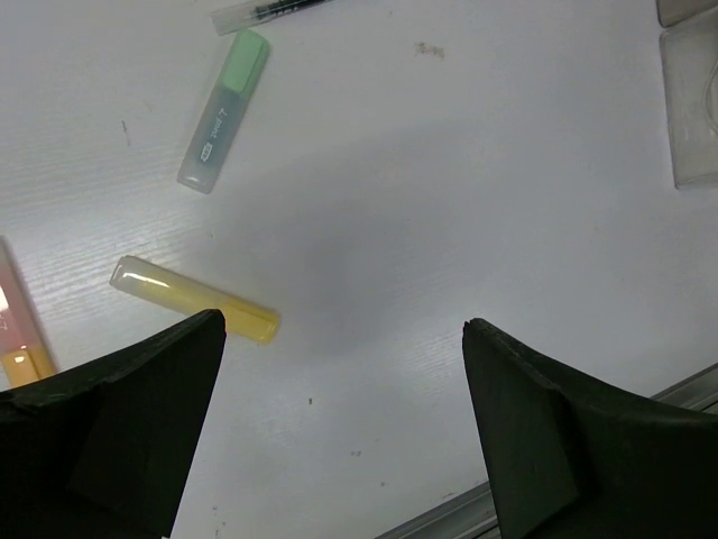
Give the depth of the green marker at [224, 109] relative to the camera. Round it.
about 31 centimeters
How far does the yellow marker at [193, 297] lie from the point of view of this shot? Round it.
about 31 centimeters
Could you work out the distance between the green marker at [224, 109] and the yellow marker at [193, 297]? Round it.
about 14 centimeters
Distance of pixel [239, 465] from the lens? Round it.
about 34 centimeters
Which has more distance from the camera: pixel [468, 451] or the orange marker at [20, 331]?
pixel [468, 451]
Which one is less deep in the scene, pixel [250, 199] or pixel [577, 492]?
pixel [577, 492]
what is distance of pixel [680, 157] to the camera
Round it.
about 44 centimeters
